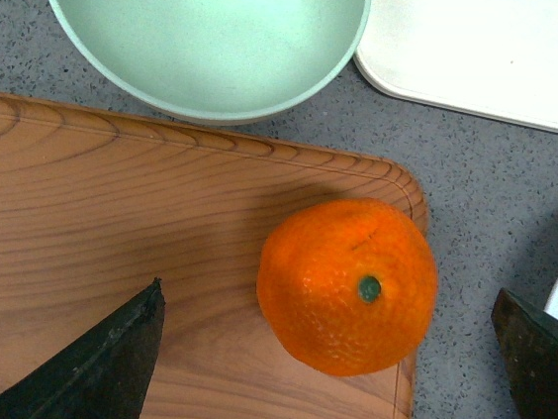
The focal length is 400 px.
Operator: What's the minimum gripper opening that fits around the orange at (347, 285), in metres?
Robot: Looks like 0.068 metres.
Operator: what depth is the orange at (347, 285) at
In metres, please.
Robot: The orange at (347, 285) sits about 0.135 metres away.
